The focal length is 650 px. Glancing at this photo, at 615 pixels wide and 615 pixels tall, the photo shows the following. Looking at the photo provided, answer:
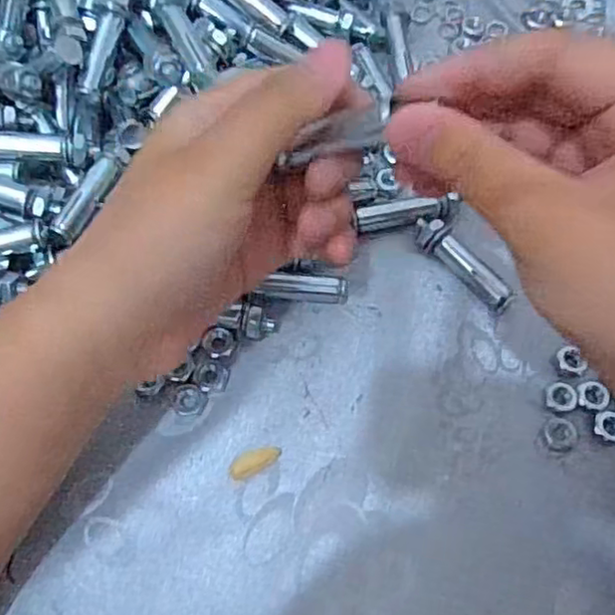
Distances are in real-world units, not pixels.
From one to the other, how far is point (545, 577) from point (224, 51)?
26.0 centimetres

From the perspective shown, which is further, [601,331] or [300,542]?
[300,542]

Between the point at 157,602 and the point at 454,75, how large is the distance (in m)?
0.208

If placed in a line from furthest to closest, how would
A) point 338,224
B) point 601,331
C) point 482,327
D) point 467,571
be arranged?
point 482,327
point 467,571
point 338,224
point 601,331

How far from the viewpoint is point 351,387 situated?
0.278 metres

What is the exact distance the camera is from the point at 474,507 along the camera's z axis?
0.848 ft

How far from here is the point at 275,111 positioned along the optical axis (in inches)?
7.42

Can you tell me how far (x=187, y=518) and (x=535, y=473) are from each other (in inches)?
5.57

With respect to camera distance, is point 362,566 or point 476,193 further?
point 362,566

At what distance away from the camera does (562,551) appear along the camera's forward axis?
0.830ft

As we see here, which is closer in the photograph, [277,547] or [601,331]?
[601,331]

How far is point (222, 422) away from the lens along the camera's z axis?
0.269m

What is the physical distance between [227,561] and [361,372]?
95 millimetres

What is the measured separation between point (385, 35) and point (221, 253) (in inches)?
8.12

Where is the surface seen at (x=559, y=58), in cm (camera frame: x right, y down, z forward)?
(6.7, -6.6, 17.9)

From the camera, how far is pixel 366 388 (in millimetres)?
277

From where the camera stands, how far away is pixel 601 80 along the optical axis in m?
0.178

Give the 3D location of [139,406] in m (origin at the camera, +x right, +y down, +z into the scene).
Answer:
(-0.070, 0.041, 0.267)

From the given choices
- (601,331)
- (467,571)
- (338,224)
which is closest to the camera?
(601,331)

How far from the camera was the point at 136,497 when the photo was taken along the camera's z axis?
0.256 metres

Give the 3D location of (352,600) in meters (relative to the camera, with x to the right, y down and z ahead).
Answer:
(0.017, 0.112, 0.245)

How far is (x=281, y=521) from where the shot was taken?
253mm

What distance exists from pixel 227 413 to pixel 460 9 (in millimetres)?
256
